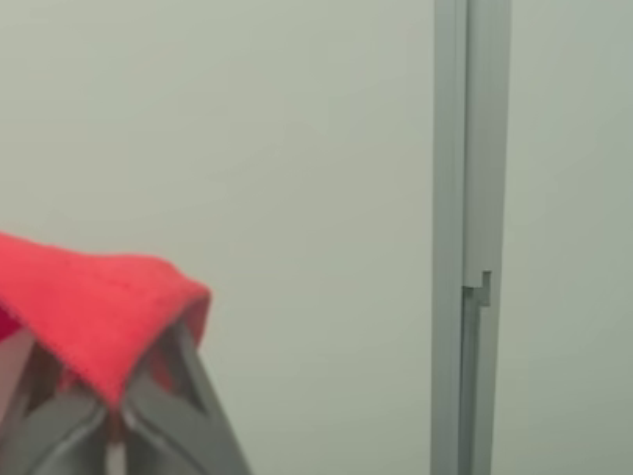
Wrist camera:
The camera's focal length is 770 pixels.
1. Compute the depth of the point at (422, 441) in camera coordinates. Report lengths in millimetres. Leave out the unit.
794
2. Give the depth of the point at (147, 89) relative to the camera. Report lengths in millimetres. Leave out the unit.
647
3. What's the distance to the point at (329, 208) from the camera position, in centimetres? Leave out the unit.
71.5
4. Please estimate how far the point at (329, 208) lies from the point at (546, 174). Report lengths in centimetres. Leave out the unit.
20.6
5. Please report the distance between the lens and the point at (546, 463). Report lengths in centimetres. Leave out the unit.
84.1
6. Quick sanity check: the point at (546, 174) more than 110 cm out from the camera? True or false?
false
